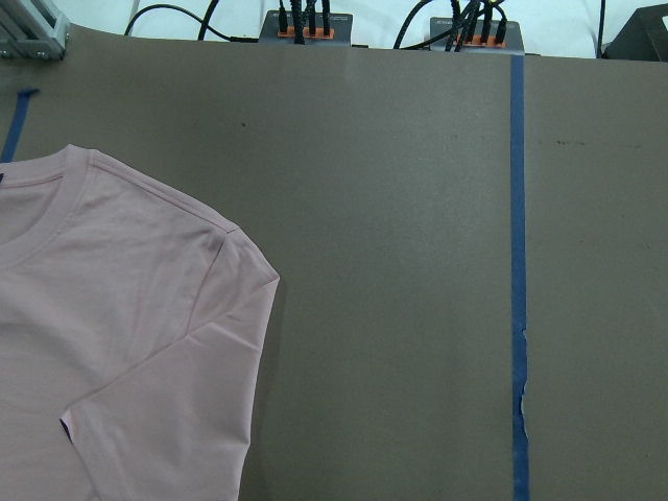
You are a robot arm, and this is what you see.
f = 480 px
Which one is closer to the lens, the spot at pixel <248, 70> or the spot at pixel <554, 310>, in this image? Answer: Pretty sure it's the spot at pixel <554, 310>.
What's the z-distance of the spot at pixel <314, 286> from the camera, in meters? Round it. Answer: 0.35 m from the camera.
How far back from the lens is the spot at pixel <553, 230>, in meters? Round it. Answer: Close to 0.35 m.
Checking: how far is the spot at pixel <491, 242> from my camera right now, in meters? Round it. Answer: The spot at pixel <491, 242> sits about 0.35 m away.
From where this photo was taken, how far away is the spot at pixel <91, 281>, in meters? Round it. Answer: About 0.35 m from the camera.
